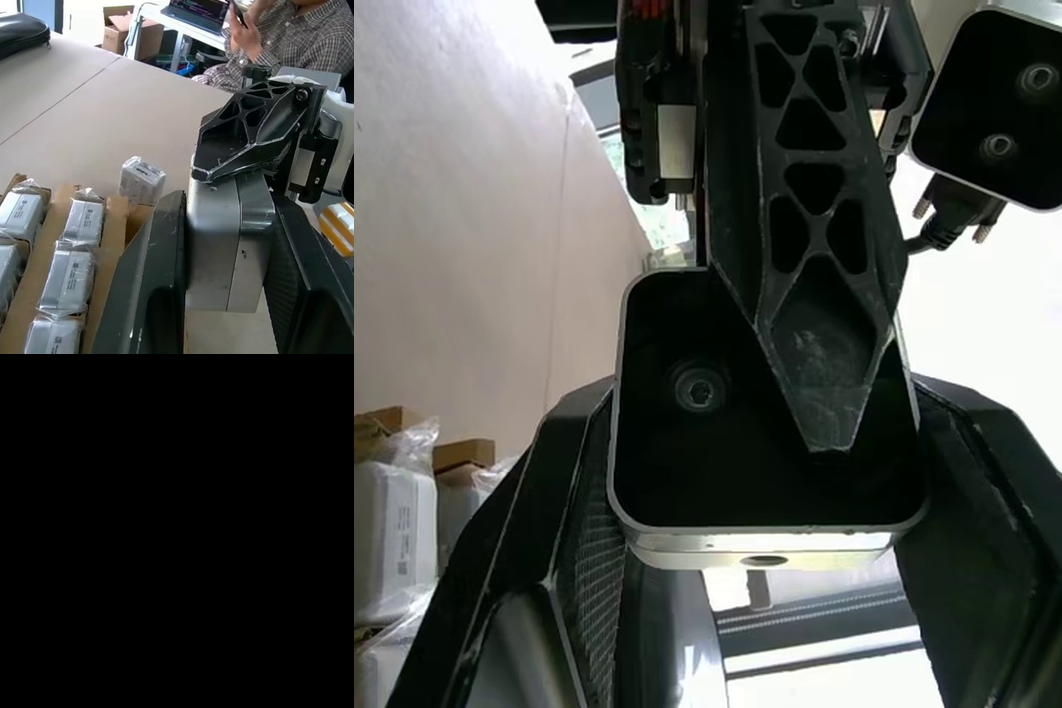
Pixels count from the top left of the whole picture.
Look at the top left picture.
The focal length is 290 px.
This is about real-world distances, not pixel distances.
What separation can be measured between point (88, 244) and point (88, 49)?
1.737ft

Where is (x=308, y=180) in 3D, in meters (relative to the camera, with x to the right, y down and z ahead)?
(0.067, 0.002, 0.145)

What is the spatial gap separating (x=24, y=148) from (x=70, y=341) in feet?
0.79

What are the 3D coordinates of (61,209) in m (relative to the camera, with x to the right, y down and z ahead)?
(-0.091, 0.025, 0.233)

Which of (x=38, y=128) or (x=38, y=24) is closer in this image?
(x=38, y=128)

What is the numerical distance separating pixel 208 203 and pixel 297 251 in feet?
0.08

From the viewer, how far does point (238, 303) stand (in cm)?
8.4

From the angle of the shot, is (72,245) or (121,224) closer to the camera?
(72,245)

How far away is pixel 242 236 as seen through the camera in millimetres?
73

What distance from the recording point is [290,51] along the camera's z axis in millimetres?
899

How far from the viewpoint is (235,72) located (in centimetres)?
93.1

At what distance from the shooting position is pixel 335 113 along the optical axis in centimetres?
13.6

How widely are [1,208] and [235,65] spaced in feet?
2.91

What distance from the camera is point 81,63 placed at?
1.789ft

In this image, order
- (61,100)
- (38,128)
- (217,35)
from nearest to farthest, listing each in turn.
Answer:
(38,128), (61,100), (217,35)

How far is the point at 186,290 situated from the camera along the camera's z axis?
8.3 centimetres

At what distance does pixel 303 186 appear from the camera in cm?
14.8

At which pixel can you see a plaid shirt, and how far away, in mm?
[301,33], 889 mm
